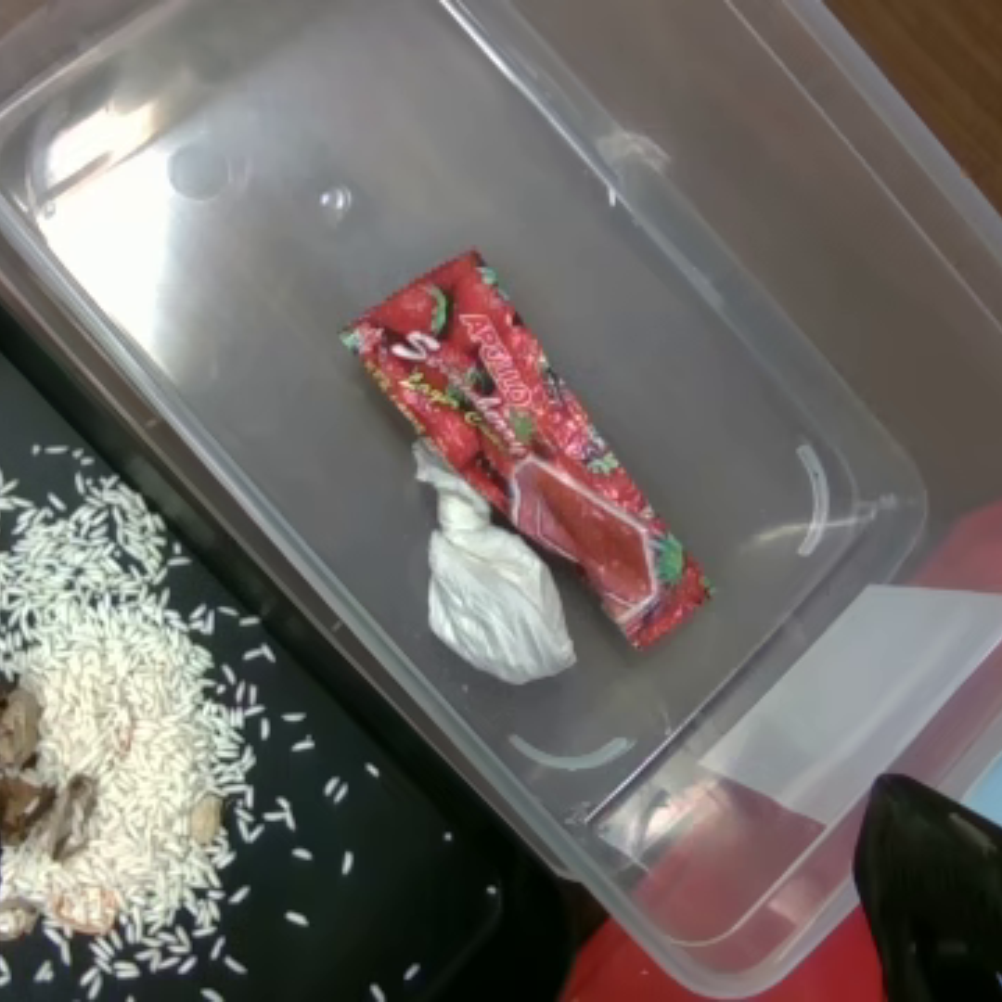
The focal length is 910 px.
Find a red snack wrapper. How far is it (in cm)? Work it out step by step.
Pixel: (446, 349)
Opposite edges: (403, 288), (670, 631)
Span in pixels = sqrt((670 - 403)^2 + (631 - 288)^2) = 435 px
Real span: about 13.6 cm
Distance from the camera = focal length * real span / span in pixels = 910 * 13.6 / 435 = 28.5 cm
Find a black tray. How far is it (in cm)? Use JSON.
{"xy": [446, 905], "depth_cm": 27.9}
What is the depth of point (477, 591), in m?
0.264
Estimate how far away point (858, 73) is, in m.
0.231
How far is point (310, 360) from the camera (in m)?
0.291
